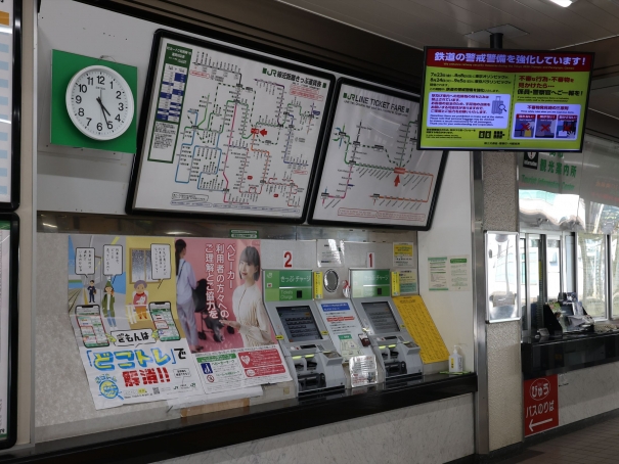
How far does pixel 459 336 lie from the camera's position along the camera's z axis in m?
5.48

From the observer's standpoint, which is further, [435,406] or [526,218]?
[526,218]

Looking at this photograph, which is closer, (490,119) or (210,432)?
(210,432)

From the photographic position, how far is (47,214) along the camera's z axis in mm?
3600

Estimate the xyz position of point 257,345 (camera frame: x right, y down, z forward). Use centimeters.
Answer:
(-34, 75, 436)

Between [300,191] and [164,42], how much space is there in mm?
1442

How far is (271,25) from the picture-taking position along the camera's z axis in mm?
4198

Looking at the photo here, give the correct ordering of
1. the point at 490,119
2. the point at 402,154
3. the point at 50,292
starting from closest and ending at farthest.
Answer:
the point at 50,292, the point at 490,119, the point at 402,154

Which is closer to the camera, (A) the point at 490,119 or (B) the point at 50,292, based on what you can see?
(B) the point at 50,292

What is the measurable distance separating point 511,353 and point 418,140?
2.31 metres

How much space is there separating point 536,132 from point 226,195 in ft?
7.08

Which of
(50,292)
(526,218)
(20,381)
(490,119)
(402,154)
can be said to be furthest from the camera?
(526,218)

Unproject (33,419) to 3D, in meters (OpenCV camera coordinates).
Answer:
(-1.23, 0.84, 2.95)

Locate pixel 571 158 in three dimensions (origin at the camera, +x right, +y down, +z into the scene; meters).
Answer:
(2.87, -0.80, 7.31)

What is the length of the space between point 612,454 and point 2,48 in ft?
18.4

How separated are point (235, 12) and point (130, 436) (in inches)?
97.8

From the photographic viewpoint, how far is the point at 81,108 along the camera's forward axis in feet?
11.4

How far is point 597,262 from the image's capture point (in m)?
7.72

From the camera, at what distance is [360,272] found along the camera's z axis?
5264 mm

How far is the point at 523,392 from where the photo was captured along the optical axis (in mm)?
5827

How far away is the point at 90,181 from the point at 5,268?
2.91 feet

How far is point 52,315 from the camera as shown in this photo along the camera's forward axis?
351 centimetres

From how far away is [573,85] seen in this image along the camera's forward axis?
15.1ft
